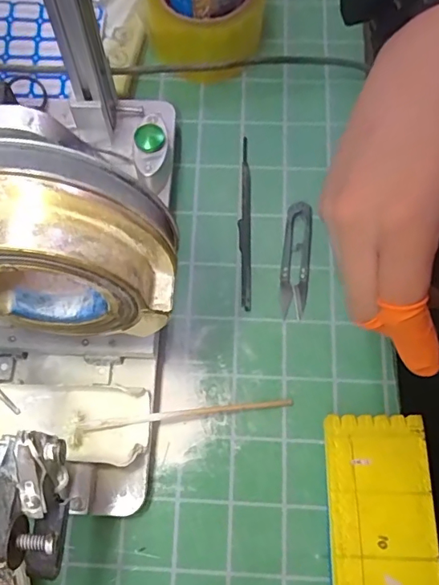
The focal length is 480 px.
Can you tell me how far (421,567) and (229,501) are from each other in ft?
0.429

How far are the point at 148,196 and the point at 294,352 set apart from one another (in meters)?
0.198

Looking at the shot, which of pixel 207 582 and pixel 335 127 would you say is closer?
pixel 207 582

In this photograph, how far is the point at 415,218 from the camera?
0.727 feet

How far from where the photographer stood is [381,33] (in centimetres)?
30.0

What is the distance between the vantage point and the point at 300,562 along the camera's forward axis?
0.303 metres

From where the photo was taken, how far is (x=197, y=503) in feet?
1.045

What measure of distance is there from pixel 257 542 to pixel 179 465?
0.252 ft

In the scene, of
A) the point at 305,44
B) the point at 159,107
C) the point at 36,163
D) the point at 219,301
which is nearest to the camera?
the point at 36,163

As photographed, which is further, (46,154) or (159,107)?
(159,107)

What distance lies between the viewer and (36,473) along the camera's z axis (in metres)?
0.206

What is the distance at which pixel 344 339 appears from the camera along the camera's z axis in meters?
0.380

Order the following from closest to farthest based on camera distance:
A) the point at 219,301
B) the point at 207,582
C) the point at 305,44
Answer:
1. the point at 207,582
2. the point at 219,301
3. the point at 305,44

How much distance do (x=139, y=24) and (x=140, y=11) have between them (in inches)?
0.58

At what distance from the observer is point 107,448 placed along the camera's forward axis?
31.5 cm

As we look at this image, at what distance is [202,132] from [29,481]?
1.145 ft

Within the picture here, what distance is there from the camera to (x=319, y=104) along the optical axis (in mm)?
491

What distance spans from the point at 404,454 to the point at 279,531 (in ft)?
0.331

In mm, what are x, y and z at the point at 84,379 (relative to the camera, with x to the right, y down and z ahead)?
(-98, 65, 335)

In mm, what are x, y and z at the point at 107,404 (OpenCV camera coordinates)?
(-80, 82, 328)

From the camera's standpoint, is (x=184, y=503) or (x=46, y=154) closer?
(x=46, y=154)

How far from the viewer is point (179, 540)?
30.7 cm

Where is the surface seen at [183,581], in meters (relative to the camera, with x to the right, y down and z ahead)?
(-0.025, 0.199, 0.295)
